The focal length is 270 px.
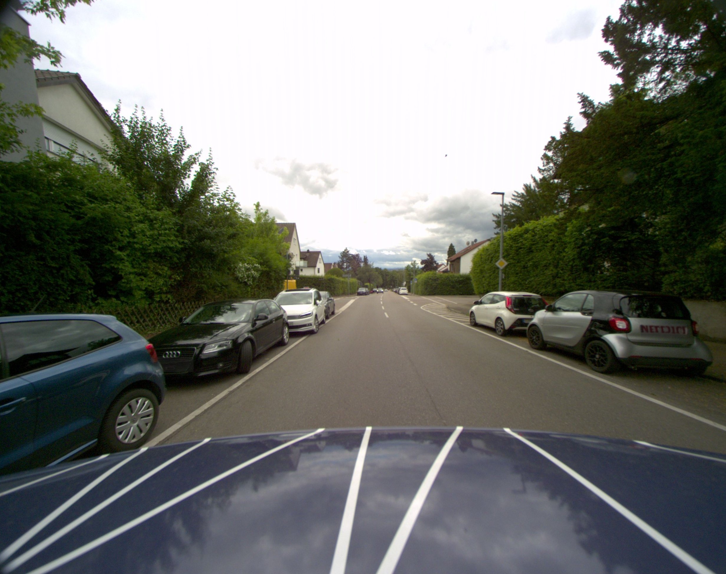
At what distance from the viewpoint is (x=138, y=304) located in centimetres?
757

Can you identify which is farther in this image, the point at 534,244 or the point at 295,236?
the point at 295,236

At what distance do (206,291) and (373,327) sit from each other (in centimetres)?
674

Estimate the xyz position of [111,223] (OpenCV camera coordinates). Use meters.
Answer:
(-5.50, -1.39, 6.05)

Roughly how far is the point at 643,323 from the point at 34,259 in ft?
35.8

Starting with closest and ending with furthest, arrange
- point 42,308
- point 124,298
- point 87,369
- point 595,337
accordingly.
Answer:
point 87,369 → point 595,337 → point 42,308 → point 124,298

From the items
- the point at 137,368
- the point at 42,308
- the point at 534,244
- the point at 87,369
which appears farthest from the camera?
the point at 534,244

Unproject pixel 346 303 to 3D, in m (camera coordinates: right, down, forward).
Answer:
(-1.65, 1.72, 27.88)

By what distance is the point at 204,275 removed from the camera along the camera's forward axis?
9.58 meters

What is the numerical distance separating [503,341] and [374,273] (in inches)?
2716

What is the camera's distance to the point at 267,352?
248 inches

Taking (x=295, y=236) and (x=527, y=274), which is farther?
(x=295, y=236)

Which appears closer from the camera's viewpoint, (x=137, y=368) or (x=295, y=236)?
(x=137, y=368)

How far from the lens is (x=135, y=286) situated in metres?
7.19

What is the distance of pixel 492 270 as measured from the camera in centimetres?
1787

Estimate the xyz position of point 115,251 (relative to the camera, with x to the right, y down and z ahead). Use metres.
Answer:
(-5.82, -0.82, 6.50)

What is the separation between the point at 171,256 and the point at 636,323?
1129cm

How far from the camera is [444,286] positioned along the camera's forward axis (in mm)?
41882

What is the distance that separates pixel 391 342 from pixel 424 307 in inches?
619

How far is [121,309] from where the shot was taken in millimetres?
7088

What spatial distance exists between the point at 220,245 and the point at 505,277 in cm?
1554

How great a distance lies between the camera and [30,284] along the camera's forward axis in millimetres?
4919

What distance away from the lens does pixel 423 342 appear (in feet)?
27.0
